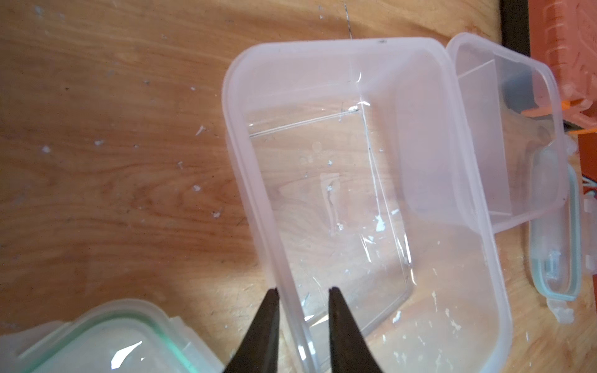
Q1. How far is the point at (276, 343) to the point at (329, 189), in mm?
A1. 97

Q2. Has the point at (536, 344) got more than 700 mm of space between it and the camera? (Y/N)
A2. N.

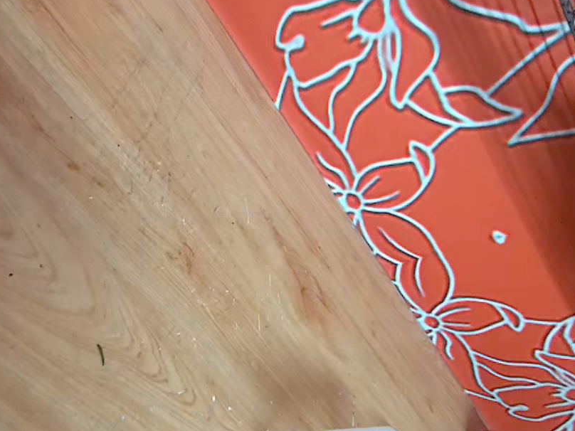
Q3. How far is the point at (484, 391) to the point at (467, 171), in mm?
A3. 405

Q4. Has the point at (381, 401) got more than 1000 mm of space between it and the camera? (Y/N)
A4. N.

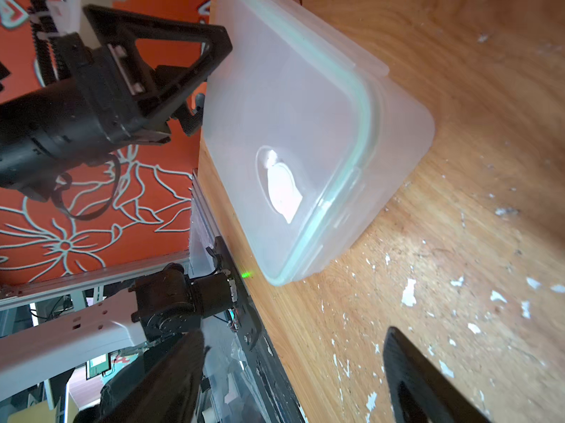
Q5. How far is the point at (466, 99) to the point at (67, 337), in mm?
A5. 449

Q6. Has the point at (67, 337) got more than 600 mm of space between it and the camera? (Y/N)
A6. N.

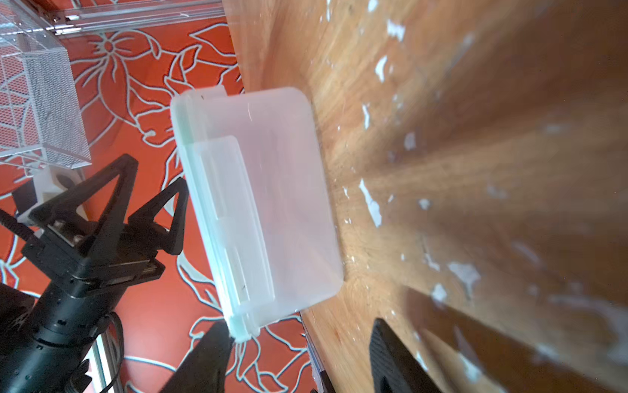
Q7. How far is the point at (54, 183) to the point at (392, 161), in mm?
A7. 262

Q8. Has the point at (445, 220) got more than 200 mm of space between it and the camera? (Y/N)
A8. N.

